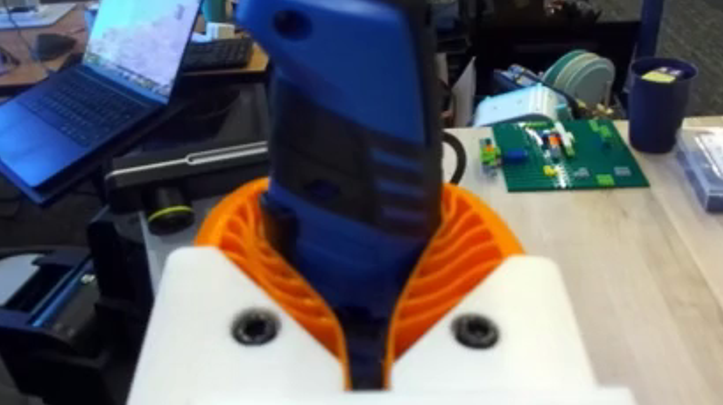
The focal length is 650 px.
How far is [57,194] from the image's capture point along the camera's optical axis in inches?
35.84

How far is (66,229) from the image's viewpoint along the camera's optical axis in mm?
2231

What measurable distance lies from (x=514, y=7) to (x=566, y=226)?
1.89m

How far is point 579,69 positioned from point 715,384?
659mm

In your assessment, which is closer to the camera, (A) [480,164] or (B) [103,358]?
(B) [103,358]

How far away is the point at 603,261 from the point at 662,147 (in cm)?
22.1

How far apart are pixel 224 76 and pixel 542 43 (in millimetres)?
1180

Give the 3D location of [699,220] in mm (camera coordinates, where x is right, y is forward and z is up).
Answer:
(347, 675, -18)

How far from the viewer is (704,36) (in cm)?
302.7

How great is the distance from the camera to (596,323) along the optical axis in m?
0.58

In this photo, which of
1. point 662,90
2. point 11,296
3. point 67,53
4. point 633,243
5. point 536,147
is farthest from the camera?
point 67,53

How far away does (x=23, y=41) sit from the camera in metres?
1.64

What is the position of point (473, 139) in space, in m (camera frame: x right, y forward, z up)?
(0.145, 0.838, 0.082)

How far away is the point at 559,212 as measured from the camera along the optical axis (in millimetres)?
705

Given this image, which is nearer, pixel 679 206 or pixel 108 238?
pixel 108 238

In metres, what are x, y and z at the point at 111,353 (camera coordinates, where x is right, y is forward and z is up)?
(-0.132, 0.346, -0.080)

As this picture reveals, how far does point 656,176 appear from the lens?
743 millimetres

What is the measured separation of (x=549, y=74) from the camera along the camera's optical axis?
3.575 feet

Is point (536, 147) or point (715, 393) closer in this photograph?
point (715, 393)

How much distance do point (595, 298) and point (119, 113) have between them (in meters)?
0.80

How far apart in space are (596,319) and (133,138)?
2.457ft

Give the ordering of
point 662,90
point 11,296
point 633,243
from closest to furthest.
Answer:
point 11,296 → point 633,243 → point 662,90

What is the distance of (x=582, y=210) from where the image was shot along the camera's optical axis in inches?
27.65
